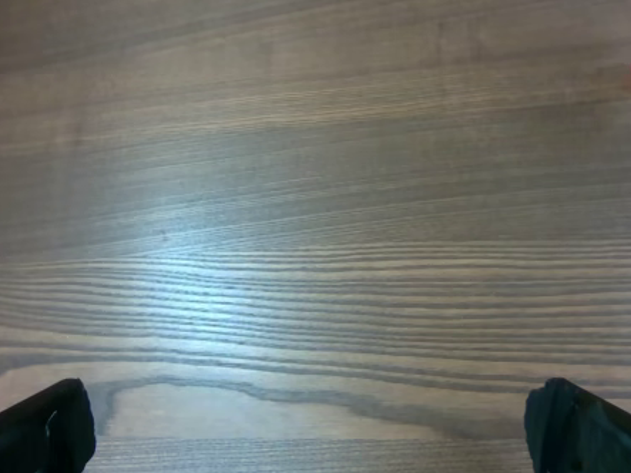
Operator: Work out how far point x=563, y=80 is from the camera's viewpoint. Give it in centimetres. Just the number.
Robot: 40.0
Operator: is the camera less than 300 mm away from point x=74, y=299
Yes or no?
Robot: No.
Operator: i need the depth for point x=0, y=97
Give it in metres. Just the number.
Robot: 0.515
